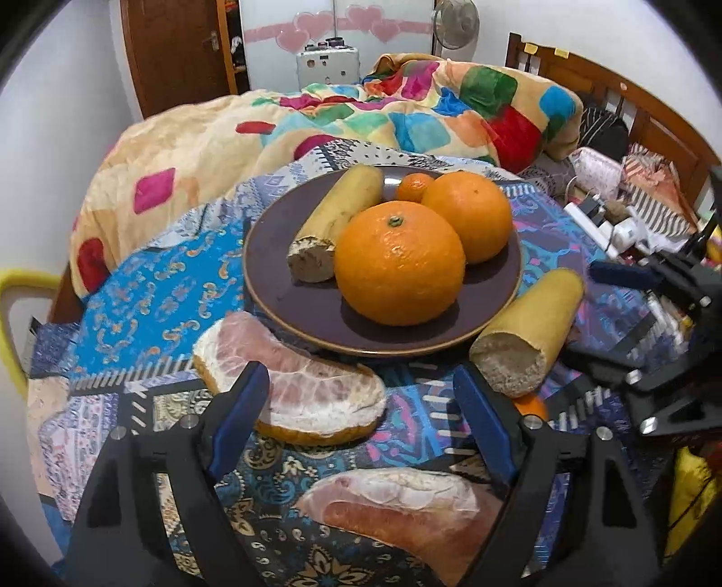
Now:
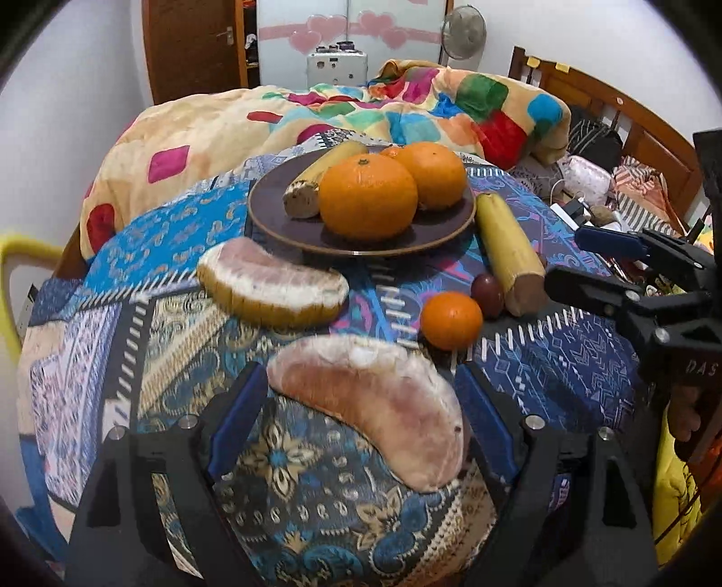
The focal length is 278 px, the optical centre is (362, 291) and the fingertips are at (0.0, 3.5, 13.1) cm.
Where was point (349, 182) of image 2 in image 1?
[378, 258]
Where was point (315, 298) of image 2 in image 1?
[349, 420]
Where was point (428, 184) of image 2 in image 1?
[472, 234]
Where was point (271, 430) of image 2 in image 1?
[317, 557]
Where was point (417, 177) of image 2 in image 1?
[459, 230]
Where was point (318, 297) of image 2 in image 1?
[353, 418]
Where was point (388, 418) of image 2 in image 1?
[445, 546]
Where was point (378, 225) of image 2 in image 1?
[419, 312]
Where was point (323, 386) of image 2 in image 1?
[371, 521]
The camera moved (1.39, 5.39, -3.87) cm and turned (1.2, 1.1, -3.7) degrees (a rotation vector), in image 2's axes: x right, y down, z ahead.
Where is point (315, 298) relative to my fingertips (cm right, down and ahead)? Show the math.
Same point in image 1: (349, 420)
Lens distortion: small
Without the rotation = (349, 420) rotated by (-1.2, -1.1, 3.7) degrees = (335, 426)
Shift in y = 426 - 298 = 128 px
Pixels from centre = 426 - 291 = 135 px
Depth = (focal length * move down - pixels from centre * move ahead) / shift = (278 * 5.39 - 135 * (-3.87)) / 128 = (1498.42 - (-522.45)) / 128 = 2020.87 / 128 = 15.8 cm
Right of the camera = (x - centre x) * depth / focal length = (315 - 362) * 15.8 / 278 = -2.7 cm
Down from the camera = (y - centre y) * depth / focal length = (298 - 291) * 15.8 / 278 = 0.4 cm
From the fingertips = (right, down, depth) - fingertips = (-2.7, 0.4, 15.8) - (0.0, 3.5, 13.1) = (-2.7, -3.1, 2.7) cm
Between the fingers? no
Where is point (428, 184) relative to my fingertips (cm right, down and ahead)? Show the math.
Same point in image 1: (472, 234)
Lens distortion: too large to triangulate
Depth ~ 19.0 cm
Right of the camera ~ 4.9 cm
Down from the camera ~ -7.9 cm
From the fingertips = (right, down, depth) - fingertips = (4.9, -7.9, 19.0) - (0.0, 3.5, 13.1) = (4.9, -11.4, 5.9) cm
Between the fingers? no
